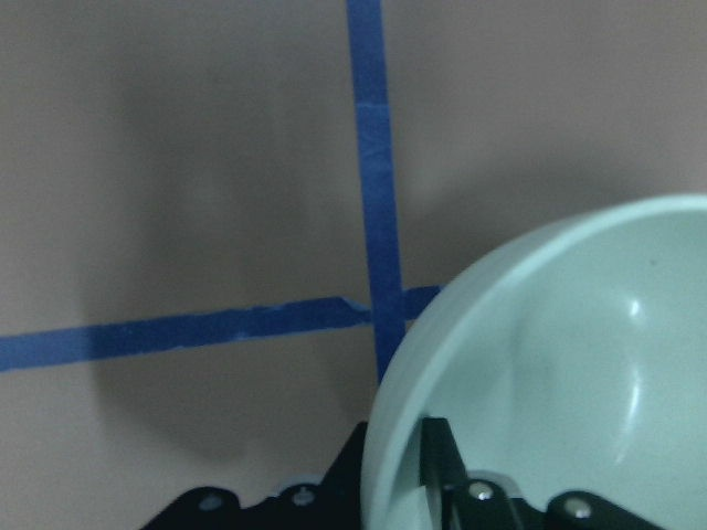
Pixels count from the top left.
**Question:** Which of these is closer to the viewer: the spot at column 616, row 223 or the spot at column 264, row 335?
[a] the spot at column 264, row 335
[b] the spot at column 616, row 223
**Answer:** b

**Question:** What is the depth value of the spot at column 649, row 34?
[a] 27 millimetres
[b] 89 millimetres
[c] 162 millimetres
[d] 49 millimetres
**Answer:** c

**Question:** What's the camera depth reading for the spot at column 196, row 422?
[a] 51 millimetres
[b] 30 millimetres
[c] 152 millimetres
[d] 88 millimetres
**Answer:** c

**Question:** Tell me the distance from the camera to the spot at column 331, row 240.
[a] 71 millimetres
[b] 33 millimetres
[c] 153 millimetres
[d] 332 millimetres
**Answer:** c

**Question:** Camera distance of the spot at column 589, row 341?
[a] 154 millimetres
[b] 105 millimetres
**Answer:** a

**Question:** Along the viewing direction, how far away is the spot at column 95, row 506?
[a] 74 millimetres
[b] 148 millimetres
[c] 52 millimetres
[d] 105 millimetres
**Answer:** b

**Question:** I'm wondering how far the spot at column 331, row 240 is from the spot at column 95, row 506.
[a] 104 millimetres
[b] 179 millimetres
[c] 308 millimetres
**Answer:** a

